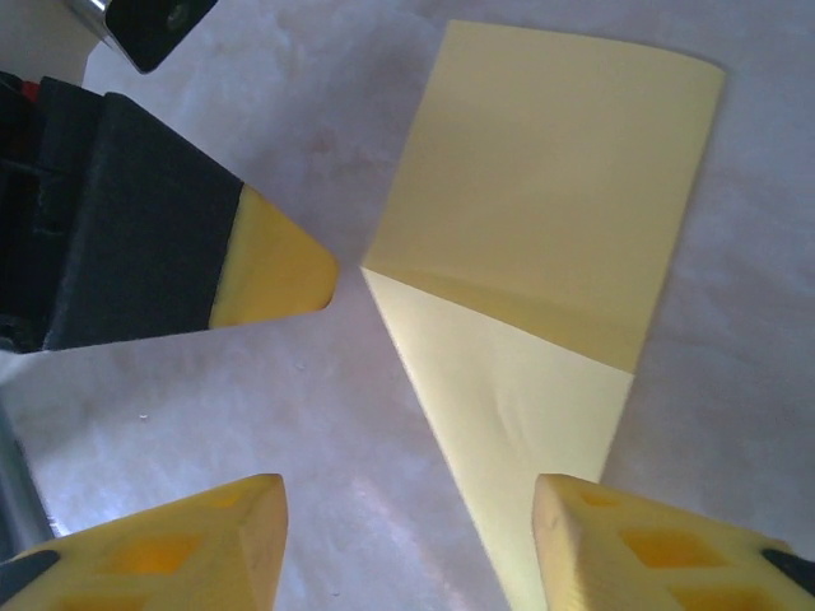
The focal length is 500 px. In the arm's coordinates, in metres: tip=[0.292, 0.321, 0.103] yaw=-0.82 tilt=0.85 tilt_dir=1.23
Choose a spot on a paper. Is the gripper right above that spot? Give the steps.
Paper: at (516, 261)
Where the gripper would land: (533, 479)
Offset right in the picture ≈ -0.001 m
Offset up in the picture ≈ 0.079 m
Picture right, in the arm's axes = (cos(yaw), sin(yaw)) = (cos(-0.82), sin(-0.82)) = (0.682, -0.731)
Picture up, in the arm's axes = (-sin(yaw), cos(yaw)) = (0.731, 0.682)
Move = offset right × picture right + offset up × picture up = -0.001 × (0.682, -0.731) + 0.079 × (0.731, 0.682) = (0.057, 0.055) m
New position = tip + move = (0.292, 0.321) + (0.057, 0.055) = (0.349, 0.376) m
Distance to move = √(0.057² + 0.055²) = 0.079 m
Lined up (within 0.02 m)? 0.079 ≥ 0.02, so no
